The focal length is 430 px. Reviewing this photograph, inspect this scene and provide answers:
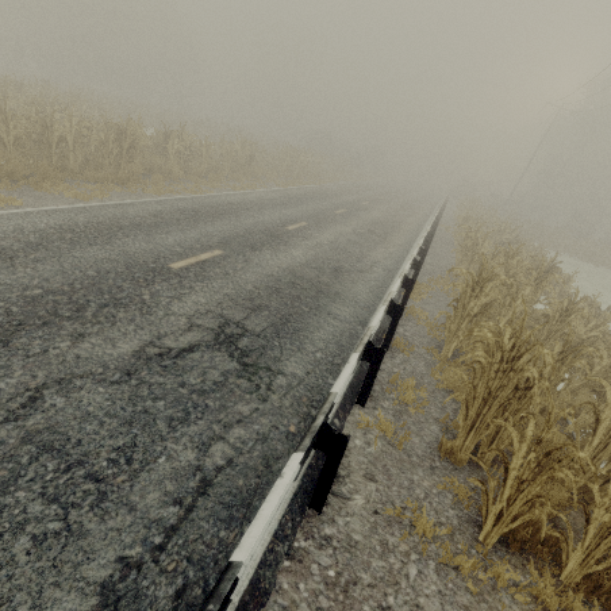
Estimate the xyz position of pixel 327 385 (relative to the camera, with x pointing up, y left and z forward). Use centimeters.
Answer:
(-107, -30, 576)

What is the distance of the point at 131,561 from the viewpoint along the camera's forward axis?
2.96 m

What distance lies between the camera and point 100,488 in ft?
11.1

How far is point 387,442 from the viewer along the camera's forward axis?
5247mm

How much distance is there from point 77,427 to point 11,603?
1.48 meters

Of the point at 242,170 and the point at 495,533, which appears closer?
the point at 495,533

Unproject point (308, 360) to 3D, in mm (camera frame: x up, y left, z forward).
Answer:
(-787, -51, 6197)

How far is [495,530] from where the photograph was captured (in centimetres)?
410

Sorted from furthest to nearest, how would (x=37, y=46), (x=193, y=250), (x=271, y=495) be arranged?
(x=37, y=46), (x=193, y=250), (x=271, y=495)

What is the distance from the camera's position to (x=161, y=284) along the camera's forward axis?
22.9 ft

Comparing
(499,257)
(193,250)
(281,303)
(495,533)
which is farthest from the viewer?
(499,257)

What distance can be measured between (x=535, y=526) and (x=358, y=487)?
5.78 feet

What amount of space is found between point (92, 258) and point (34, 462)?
450 centimetres

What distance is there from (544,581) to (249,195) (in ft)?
50.7

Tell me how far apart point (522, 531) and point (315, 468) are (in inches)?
80.8

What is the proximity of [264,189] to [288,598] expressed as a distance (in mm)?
18029

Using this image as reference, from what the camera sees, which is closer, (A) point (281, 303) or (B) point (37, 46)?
(A) point (281, 303)

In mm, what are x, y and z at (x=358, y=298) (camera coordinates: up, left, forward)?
(156, -1153, 9295)

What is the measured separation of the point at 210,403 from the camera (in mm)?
4680

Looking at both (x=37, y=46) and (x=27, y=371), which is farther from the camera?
(x=37, y=46)

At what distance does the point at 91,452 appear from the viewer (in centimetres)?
366

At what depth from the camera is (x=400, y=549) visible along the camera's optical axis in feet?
12.7
